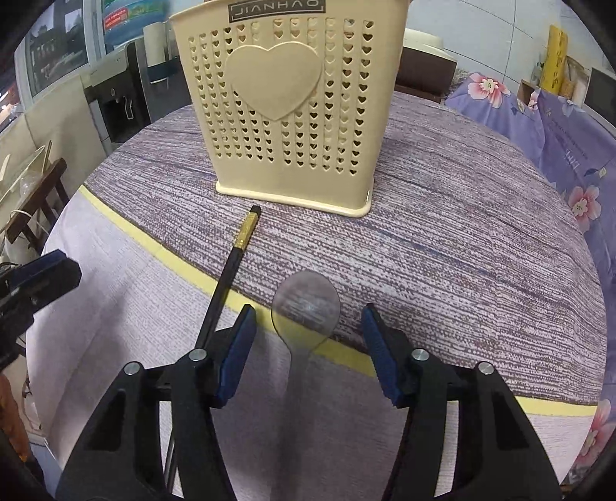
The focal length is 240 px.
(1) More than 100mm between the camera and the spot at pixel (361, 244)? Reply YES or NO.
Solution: YES
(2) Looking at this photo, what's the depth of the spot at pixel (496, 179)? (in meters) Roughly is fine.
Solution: Roughly 0.22m from the viewpoint.
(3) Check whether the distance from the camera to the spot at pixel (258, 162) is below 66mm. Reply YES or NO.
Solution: NO
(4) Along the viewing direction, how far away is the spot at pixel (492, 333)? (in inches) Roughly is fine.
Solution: Close to 4in.
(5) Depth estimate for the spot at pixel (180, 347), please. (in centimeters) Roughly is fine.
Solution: Roughly 11cm.
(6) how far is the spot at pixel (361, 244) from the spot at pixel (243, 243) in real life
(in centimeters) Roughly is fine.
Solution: They're about 8cm apart.
